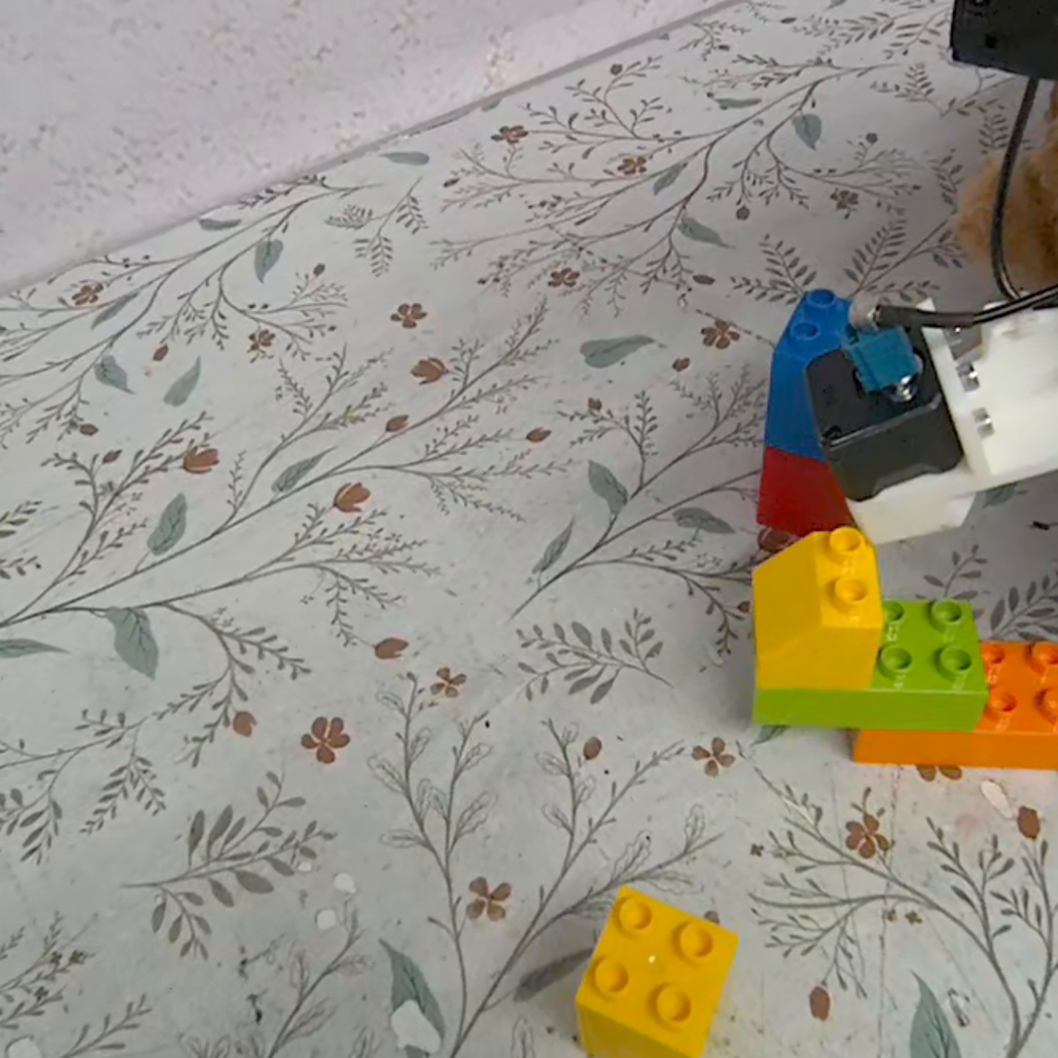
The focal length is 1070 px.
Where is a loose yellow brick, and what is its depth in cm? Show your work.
Location: (656, 983)
Opposite edges: (585, 969), (715, 1019)
Apparent size = √((715 − 585)² + (1019 − 969)²) = 139 px
Actual size ≈ 3.2 cm
Distance from the camera = focal length × actual size / apparent size = 1070 × 3.2 / 139 = 24.6 cm
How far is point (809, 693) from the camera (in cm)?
31.4
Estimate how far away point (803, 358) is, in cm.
33.6
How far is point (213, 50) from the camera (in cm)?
54.8
